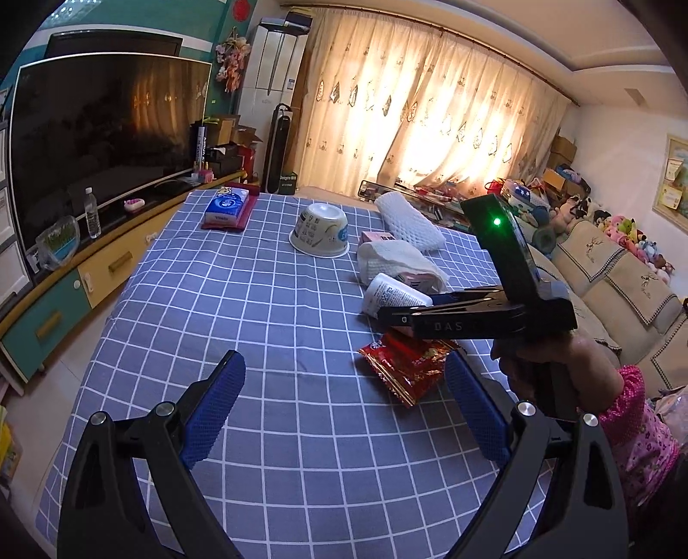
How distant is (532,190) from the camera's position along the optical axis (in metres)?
2.198

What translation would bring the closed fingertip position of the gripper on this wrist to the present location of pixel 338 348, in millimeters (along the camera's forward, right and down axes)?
(111, -3, 25)

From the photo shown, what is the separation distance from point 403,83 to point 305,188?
1579 mm

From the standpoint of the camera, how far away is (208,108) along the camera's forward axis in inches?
66.30

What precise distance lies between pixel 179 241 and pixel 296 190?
2.422 m

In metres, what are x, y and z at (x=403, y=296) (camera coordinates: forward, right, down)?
(0.261, 0.062, 0.012)

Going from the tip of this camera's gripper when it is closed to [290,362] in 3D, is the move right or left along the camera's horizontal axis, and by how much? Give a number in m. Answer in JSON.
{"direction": "left", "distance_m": 0.044}

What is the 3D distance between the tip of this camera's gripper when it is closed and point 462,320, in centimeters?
9.4

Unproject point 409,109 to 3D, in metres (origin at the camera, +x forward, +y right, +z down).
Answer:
(2.268, 0.701, -1.810)

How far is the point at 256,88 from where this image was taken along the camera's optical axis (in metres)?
1.841

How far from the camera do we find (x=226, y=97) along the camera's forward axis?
70.85 inches

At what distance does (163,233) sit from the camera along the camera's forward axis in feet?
1.075

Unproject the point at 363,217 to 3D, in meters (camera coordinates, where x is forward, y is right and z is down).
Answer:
(0.482, 0.041, -0.123)

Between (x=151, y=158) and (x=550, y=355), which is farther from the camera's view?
(x=151, y=158)

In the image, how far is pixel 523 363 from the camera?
0.175 meters

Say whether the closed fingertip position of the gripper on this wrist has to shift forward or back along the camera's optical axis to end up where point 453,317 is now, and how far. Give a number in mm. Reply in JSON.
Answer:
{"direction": "forward", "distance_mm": 45}

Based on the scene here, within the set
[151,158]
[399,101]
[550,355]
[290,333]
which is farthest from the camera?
[399,101]

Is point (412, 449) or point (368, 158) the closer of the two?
point (412, 449)

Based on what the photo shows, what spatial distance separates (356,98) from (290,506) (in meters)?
2.990

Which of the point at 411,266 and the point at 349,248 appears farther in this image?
the point at 349,248

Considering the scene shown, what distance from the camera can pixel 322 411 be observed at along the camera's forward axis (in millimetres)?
186

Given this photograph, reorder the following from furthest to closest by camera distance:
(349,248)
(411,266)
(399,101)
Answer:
(399,101), (349,248), (411,266)

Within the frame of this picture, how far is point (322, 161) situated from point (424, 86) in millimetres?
1409

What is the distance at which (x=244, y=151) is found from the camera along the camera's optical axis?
76.50 inches

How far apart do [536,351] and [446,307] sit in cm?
8.5

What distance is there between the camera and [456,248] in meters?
0.496

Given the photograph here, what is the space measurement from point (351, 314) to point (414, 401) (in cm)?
11.7
